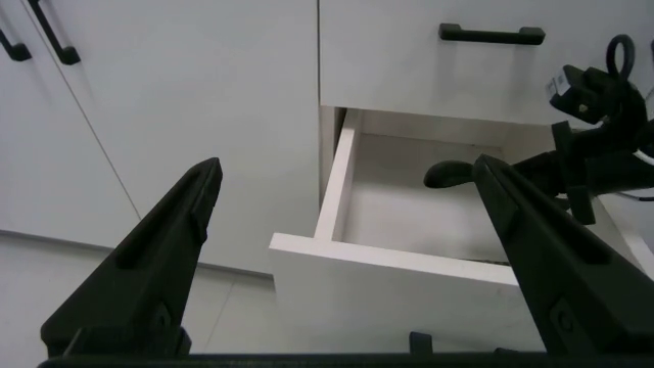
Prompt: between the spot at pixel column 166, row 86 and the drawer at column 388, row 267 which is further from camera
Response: The spot at pixel column 166, row 86

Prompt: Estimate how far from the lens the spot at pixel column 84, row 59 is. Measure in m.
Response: Approximately 0.471 m

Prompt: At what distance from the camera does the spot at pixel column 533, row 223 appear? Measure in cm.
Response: Approximately 9.4 cm

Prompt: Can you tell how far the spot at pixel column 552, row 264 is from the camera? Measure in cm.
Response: Approximately 8.6 cm

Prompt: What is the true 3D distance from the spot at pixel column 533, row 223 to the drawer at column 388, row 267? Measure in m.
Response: Approximately 0.186 m

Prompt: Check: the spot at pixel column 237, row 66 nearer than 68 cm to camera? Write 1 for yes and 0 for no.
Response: 1

